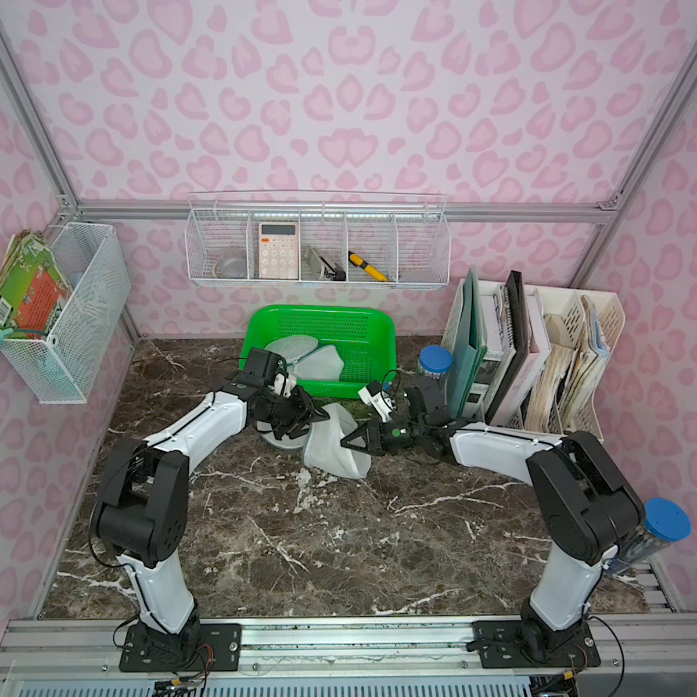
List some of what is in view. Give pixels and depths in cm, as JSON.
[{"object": "green red booklet", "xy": [31, 285], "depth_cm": 74.5}, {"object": "white calculator", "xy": [279, 254], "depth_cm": 96.9}, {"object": "yellow black utility knife", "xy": [355, 259], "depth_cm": 100.9}, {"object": "beige papers in organizer", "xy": [569, 371], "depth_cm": 88.7}, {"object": "white book", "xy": [525, 383], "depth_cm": 90.2}, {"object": "round metal tin", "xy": [233, 268], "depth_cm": 97.4}]
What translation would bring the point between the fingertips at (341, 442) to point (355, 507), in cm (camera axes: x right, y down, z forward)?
2.9, 14.0, 2.2
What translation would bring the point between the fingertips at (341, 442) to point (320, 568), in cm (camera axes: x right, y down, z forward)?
-4.3, 23.3, -5.1
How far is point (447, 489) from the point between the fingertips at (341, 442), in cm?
26.0
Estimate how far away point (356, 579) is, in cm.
82.4
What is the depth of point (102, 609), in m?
0.792
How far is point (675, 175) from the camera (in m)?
0.839
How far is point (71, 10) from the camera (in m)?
0.716
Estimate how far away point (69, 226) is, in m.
0.900
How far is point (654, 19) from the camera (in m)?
0.733
